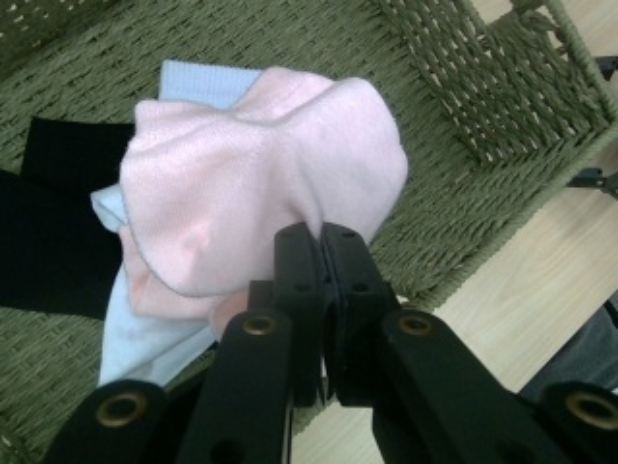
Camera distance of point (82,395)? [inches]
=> 10 inches
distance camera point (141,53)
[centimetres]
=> 27 centimetres
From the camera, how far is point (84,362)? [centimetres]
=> 25 centimetres
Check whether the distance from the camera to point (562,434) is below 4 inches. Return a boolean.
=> true
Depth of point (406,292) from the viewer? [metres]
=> 0.22 metres
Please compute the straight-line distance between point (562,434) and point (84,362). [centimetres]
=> 27 centimetres
